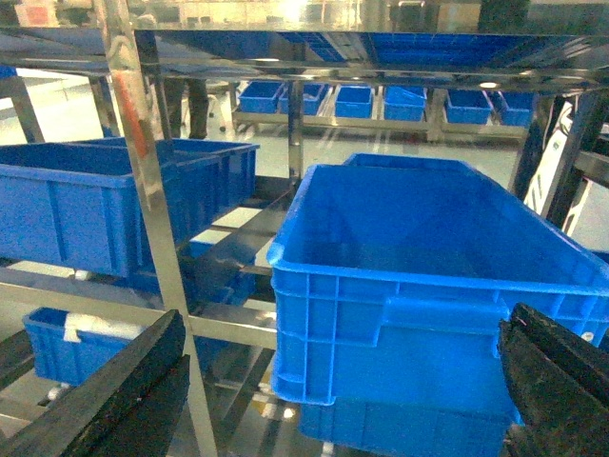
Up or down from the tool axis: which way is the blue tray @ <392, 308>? Down.
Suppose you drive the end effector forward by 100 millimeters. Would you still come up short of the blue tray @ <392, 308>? Yes.
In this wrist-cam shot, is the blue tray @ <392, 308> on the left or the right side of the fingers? Right.
